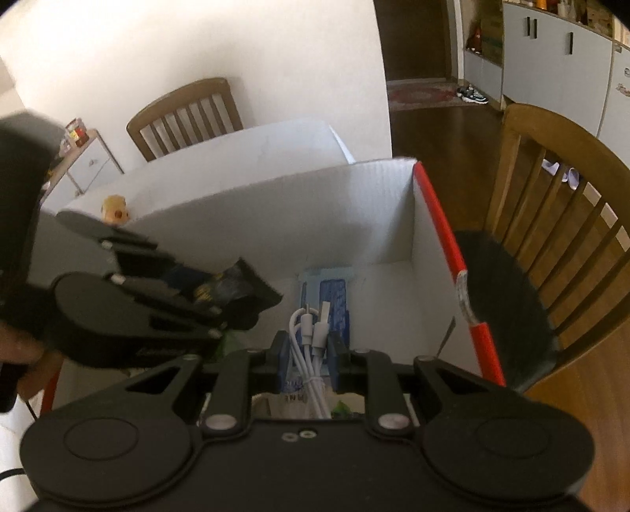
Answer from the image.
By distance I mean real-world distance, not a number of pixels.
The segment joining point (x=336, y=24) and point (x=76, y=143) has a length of 117.4 cm.
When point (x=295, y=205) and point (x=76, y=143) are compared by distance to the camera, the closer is point (x=295, y=205).
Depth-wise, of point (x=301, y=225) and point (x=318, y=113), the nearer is point (x=301, y=225).
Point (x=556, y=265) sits 43.1 cm from the camera.
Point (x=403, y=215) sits 22.0 cm from the camera.
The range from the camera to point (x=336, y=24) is 80.1 cm.
